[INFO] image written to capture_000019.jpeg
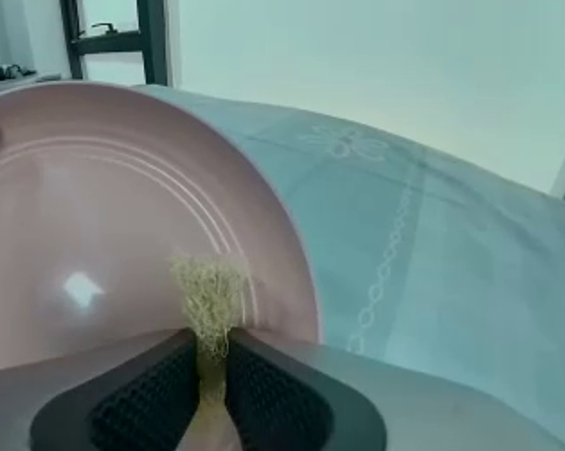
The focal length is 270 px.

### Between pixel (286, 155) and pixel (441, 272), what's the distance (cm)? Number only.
26.4

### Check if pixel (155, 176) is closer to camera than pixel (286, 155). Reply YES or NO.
YES

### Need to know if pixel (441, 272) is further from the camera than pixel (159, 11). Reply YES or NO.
NO

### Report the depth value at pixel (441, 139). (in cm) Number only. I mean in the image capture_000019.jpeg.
78.3

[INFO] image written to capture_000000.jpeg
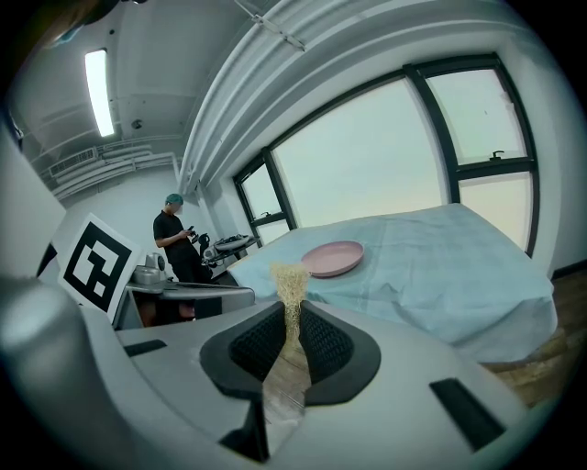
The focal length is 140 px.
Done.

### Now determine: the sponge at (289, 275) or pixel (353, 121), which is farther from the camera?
pixel (353, 121)

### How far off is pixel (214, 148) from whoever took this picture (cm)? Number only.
142.7

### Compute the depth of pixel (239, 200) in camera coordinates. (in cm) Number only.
231.4

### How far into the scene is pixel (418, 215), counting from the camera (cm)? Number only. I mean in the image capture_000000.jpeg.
61.9

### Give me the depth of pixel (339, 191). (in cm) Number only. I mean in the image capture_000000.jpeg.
131.9

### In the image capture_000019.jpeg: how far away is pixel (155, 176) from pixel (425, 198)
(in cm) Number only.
34.6

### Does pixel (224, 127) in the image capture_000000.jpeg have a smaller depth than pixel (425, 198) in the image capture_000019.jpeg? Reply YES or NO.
NO

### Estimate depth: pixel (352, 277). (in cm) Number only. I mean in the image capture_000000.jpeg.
39.1

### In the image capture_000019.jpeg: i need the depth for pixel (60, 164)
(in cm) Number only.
12.1

